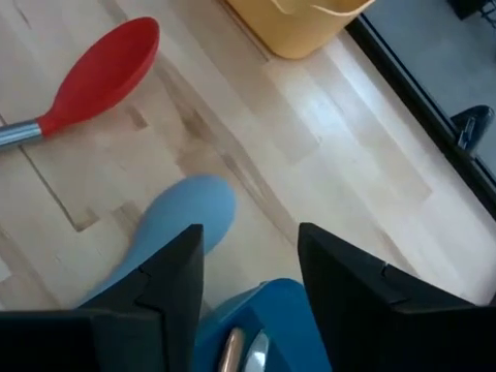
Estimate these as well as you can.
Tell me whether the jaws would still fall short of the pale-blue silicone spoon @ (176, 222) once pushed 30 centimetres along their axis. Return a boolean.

False

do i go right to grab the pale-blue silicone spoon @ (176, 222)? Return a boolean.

False

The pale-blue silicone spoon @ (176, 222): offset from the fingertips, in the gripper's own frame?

4.6 centimetres left, 5.5 centimetres down, 12.1 centimetres forward

